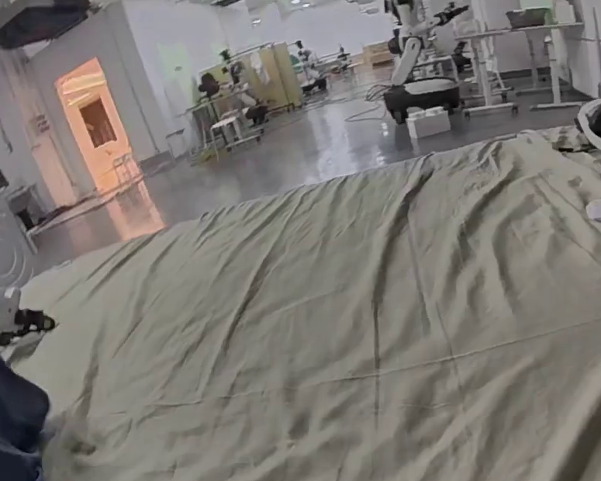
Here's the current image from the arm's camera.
Query: Between the point at (21, 143) and the point at (437, 98), which is nearer the lens?
Result: point at (437, 98)
Query: Which of the two, the point at (296, 276) or the point at (336, 79), is further from the camera?
Result: point at (336, 79)
Query: Based on this photo, what's the distance between the point at (437, 98) and the point at (166, 239), in m? Number only.
Result: 3.26
Query: The point at (333, 73) vs the point at (166, 239), which is nearer the lens?
Result: point at (166, 239)
